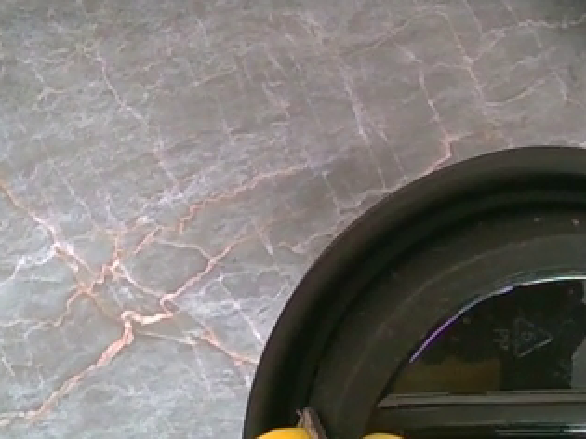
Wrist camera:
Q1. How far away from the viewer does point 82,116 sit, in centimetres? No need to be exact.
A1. 21

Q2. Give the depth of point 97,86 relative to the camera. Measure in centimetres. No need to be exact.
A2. 21

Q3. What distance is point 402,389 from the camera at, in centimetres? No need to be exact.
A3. 10

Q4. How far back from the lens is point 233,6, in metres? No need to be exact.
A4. 0.21

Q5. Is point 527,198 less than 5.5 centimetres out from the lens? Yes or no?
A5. No

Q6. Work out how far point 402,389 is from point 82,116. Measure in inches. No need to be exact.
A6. 6

